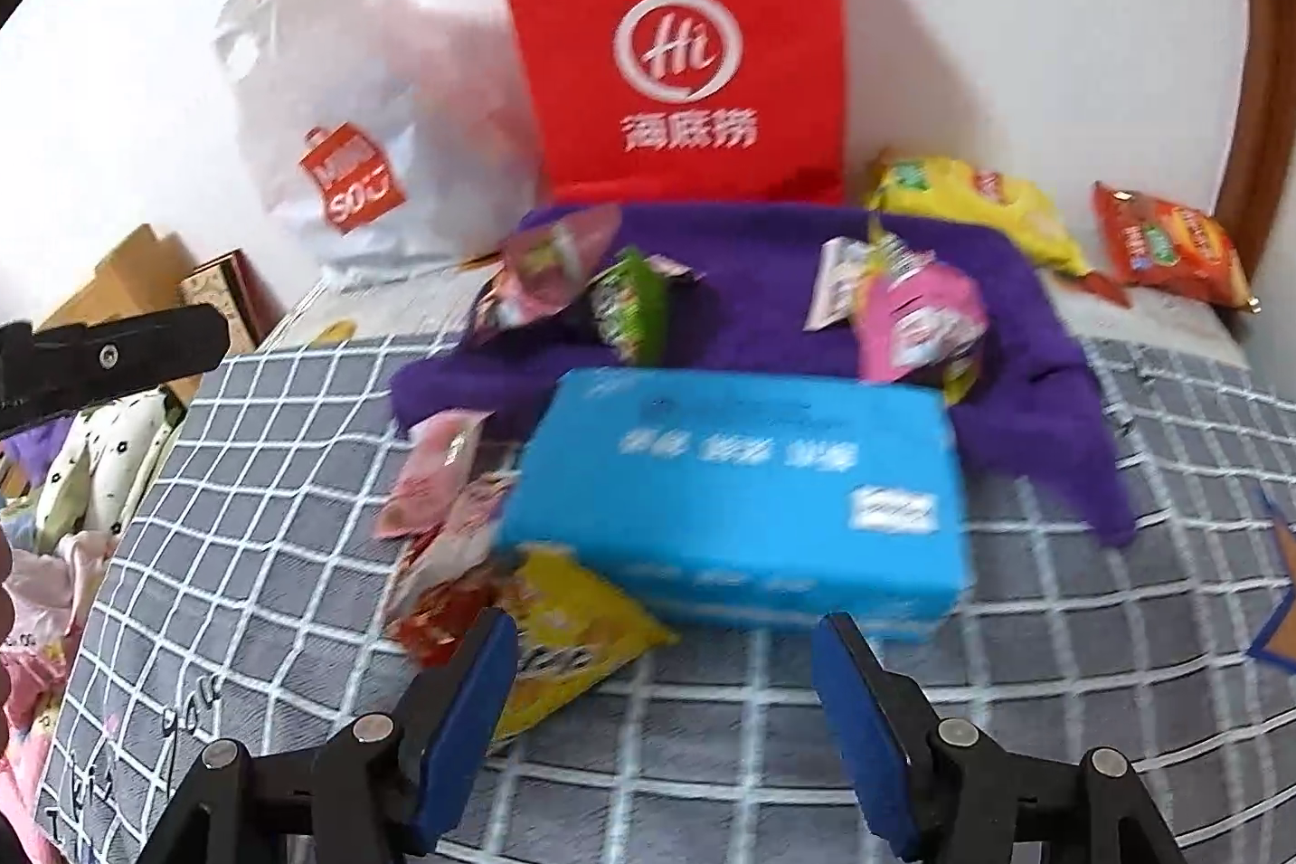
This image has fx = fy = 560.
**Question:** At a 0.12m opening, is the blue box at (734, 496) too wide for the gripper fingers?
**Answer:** No

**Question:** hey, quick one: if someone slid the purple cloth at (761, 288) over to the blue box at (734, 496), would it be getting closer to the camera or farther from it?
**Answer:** Closer

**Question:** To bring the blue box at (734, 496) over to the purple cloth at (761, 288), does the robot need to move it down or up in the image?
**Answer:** Up

